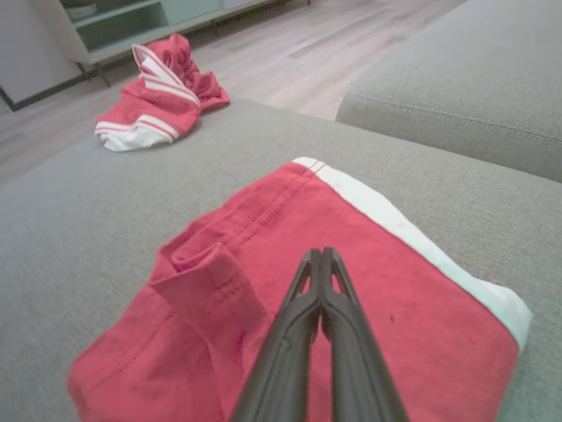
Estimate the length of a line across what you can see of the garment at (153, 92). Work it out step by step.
Physical span: about 16.7 cm
Edge pixels: (96, 135), (194, 63)
Span in pixels = sqrt((194 - 96)^2 + (135 - 63)^2) = 122 px
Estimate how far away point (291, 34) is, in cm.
201.1
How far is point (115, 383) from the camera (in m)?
0.112
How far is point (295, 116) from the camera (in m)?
0.374
